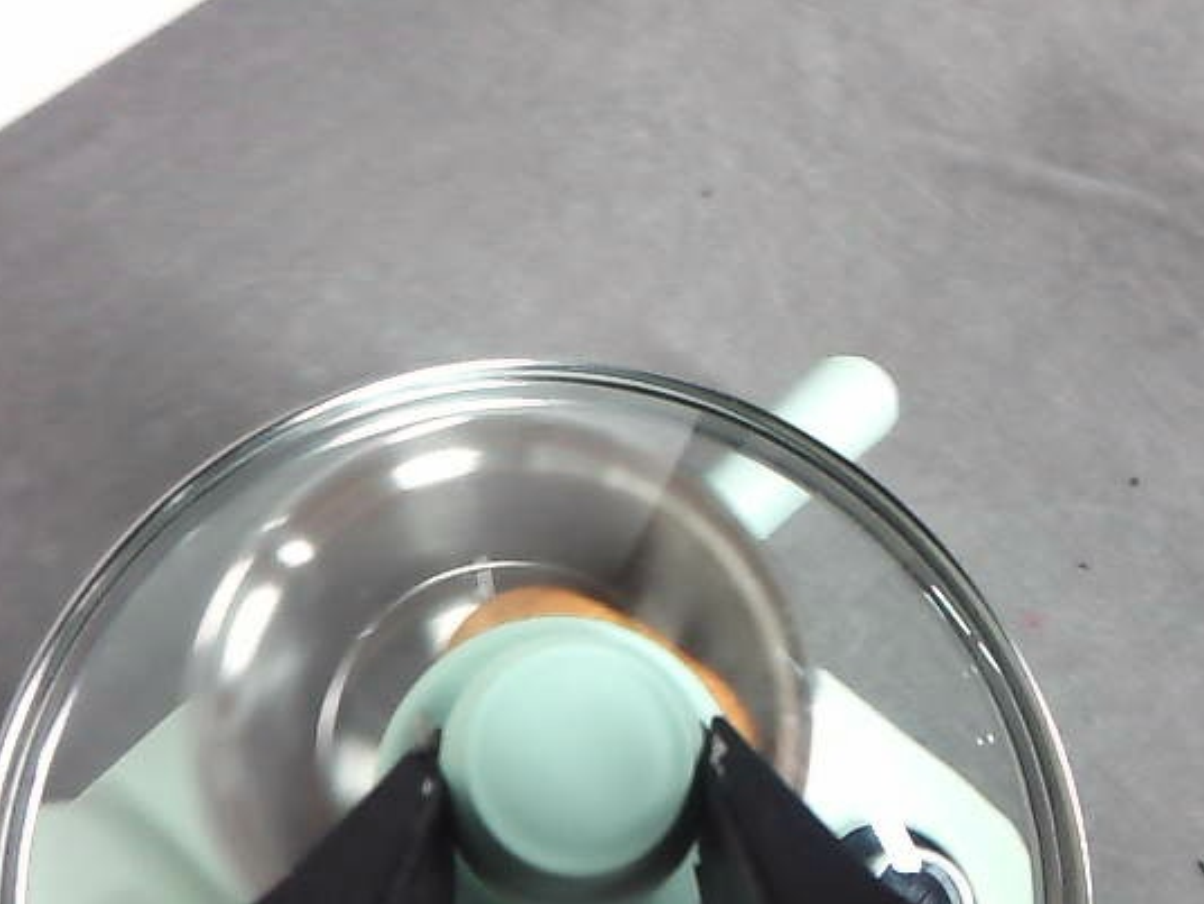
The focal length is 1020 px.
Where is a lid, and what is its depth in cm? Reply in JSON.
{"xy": [447, 546], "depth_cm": 19.6}
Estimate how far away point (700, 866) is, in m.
0.10
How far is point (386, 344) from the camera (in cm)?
46.1
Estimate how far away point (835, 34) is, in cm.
57.2
